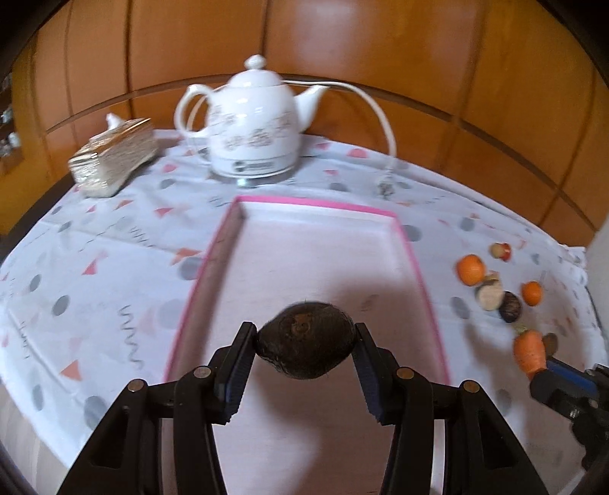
The picture puts the spot at (430, 336) at a depth of 16.4 cm.
From the look of it, the spot at (440, 115) is 32.6 cm from the camera.
The distance from the camera to the pink-rimmed tray @ (413, 263) is 21.1 cm.
In the comparison between the spot at (211, 85) and the spot at (271, 426), the closer to the camera is the spot at (271, 426).
From where the picture was taken, the spot at (349, 410) is about 14.0 cm away.
